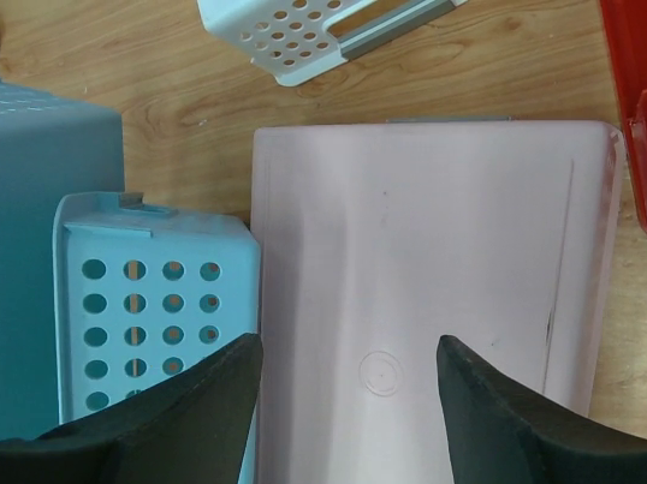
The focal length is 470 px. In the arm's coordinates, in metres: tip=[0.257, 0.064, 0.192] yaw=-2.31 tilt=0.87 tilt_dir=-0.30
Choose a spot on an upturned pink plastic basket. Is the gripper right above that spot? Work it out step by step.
Upturned pink plastic basket: at (408, 300)
Spot straight below the gripper: (441, 307)
Offset right in the picture ≈ -0.018 m
Offset up in the picture ≈ 0.002 m
Picture right, in the arm's axes = (cos(yaw), sin(yaw)) = (cos(-2.31), sin(-2.31)) = (-0.674, -0.739)
Picture up, in the arm's axes = (-sin(yaw), cos(yaw)) = (0.739, -0.674)
Move = offset right · picture right + offset up · picture up = -0.018 · (-0.674, -0.739) + 0.002 · (0.739, -0.674) = (0.014, 0.012) m
Goal = tip + move = (0.257, 0.064) + (0.014, 0.012) = (0.271, 0.076) m
Distance to move = √(0.014² + 0.012²) = 0.018 m
Lined up (within 0.02 m)? 0.018 < 0.02, so yes
